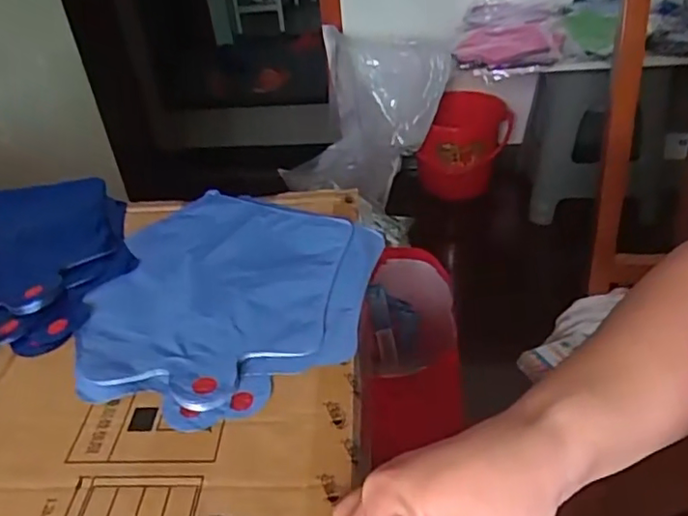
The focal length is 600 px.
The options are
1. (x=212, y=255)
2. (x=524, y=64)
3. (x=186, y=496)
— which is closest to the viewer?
(x=186, y=496)

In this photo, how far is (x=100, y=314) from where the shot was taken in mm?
463

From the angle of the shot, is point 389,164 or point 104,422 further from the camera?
point 389,164

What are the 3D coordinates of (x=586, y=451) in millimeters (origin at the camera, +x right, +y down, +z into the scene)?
(105, 84, 260)

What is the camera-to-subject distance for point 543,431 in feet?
0.855

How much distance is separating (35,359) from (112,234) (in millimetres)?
162

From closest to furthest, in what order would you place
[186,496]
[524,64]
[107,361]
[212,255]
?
[186,496] → [107,361] → [212,255] → [524,64]

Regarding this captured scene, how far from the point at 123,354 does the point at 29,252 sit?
22.3 centimetres

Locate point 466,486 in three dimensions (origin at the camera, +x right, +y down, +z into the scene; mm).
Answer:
(50, 93, 245)

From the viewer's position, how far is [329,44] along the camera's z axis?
7.026ft

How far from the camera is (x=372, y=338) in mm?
829

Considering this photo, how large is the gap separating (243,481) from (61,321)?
0.210 meters

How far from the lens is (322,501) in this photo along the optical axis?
32.8cm

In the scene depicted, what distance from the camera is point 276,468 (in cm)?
34.5

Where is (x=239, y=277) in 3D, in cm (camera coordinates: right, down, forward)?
(-8.5, 1.6, 48.9)

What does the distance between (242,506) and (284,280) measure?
19.8cm

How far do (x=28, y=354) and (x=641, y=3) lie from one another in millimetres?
847

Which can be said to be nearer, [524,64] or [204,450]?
[204,450]

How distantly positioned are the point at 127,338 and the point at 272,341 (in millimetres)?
110

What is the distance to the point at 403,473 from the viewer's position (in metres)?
0.258

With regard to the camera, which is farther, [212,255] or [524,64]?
[524,64]

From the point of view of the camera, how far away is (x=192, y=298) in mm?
465

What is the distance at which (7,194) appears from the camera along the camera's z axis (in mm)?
648
